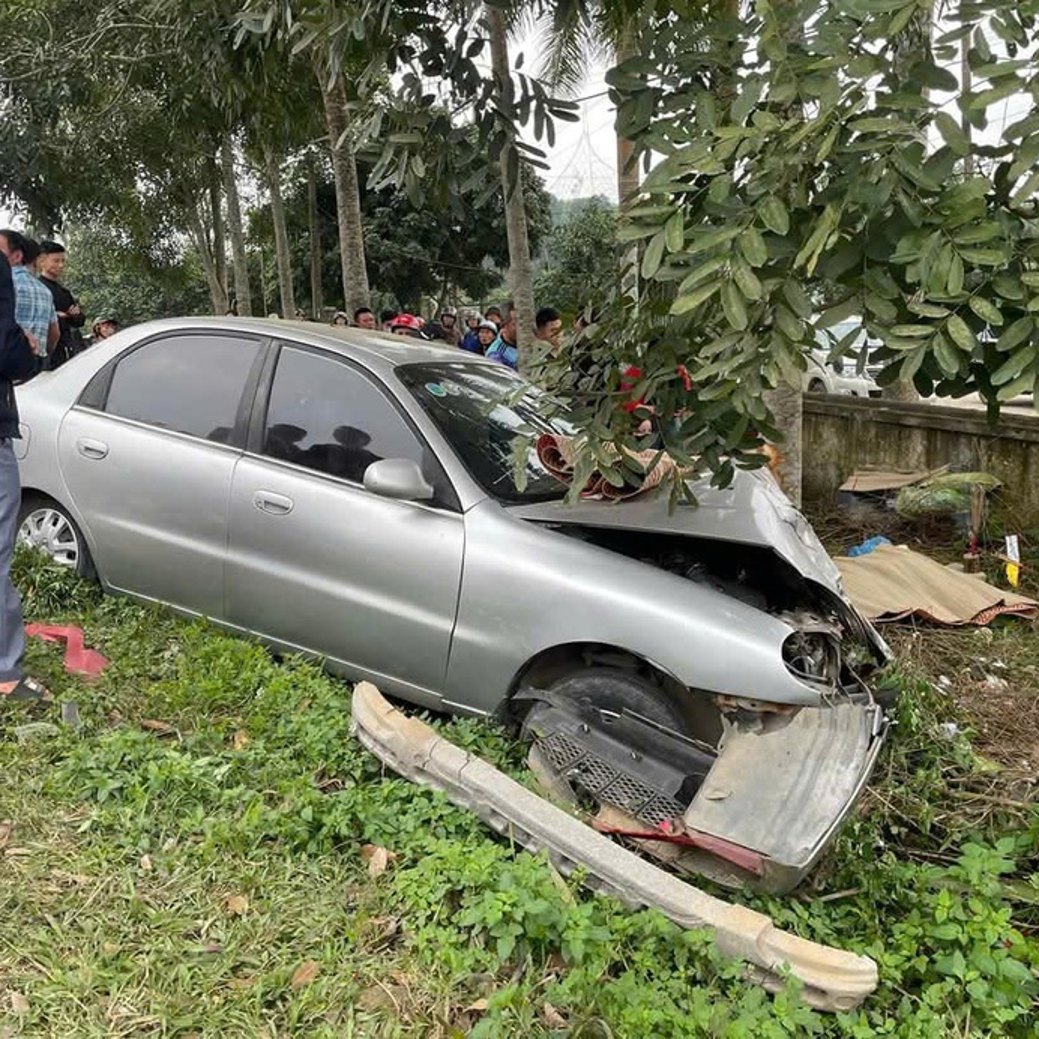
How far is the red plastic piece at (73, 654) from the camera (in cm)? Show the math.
Edge pixels: (36, 622), (97, 678)
Actual size ~ 32.0 cm
Size in pixels = sqrt((97 - 36)**2 + (678 - 622)**2) = 83 px
Focal length ~ 960 px
Depth = focal length * actual size / size in pixels = 960 * 32.0 / 83 = 370.1 cm
